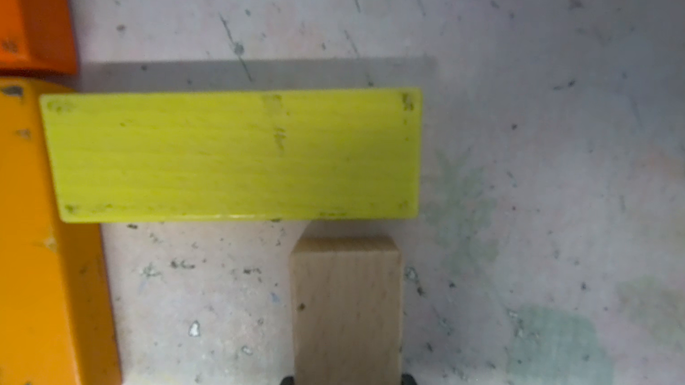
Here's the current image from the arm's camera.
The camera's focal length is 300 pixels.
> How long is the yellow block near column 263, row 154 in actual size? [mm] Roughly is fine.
Approx. 89 millimetres.
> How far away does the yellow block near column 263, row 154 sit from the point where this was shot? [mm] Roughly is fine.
Approx. 73 millimetres.
